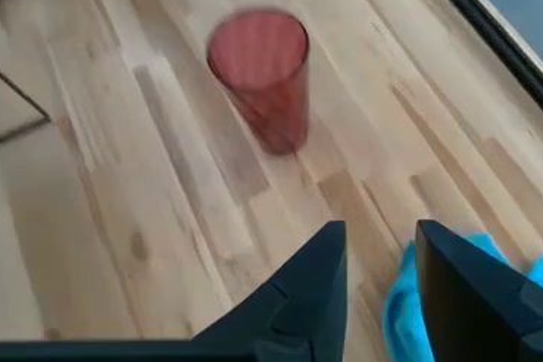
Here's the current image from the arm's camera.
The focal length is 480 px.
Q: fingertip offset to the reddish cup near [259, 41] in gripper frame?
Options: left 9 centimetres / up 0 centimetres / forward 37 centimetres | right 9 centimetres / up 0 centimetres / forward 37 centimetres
left 9 centimetres / up 0 centimetres / forward 37 centimetres
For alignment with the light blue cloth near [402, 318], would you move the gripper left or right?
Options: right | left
right
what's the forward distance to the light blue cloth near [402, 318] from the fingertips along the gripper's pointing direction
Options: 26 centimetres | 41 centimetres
26 centimetres
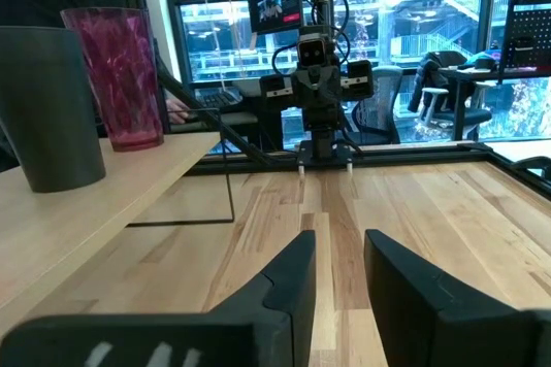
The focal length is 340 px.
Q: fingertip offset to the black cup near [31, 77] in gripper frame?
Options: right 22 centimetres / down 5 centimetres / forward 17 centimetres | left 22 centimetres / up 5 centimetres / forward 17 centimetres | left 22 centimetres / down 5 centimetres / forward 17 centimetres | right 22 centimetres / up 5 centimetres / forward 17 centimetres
left 22 centimetres / up 5 centimetres / forward 17 centimetres
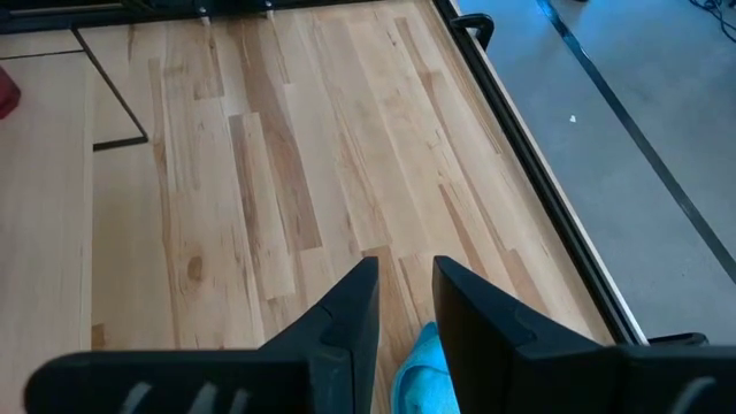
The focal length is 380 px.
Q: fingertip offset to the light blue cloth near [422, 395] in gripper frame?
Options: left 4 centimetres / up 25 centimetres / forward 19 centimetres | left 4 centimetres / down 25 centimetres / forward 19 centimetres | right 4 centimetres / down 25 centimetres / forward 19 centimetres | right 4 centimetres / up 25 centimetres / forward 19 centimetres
right 4 centimetres / down 25 centimetres / forward 19 centimetres
